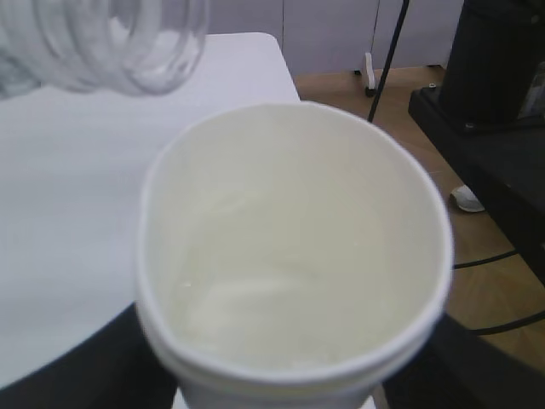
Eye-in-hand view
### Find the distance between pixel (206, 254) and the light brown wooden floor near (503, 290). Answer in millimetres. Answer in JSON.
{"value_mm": 1327}

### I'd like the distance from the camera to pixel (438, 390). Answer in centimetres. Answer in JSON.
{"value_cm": 7.8}

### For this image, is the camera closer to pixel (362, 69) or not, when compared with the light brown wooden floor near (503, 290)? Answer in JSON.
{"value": false}

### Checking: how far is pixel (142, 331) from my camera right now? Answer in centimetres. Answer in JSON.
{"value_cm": 8.4}

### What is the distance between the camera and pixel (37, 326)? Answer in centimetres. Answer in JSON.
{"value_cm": 25.8}

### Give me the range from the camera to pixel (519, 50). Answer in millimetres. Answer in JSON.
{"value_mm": 315}

